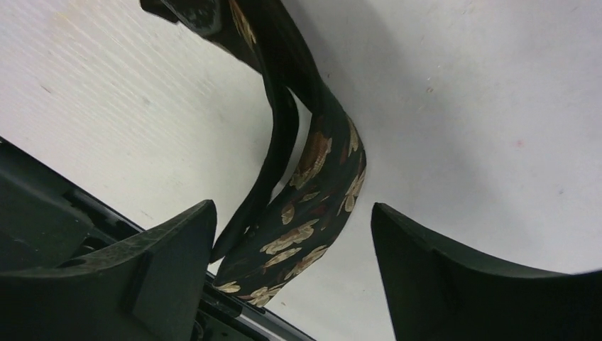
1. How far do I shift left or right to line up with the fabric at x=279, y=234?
0.7 cm to the left
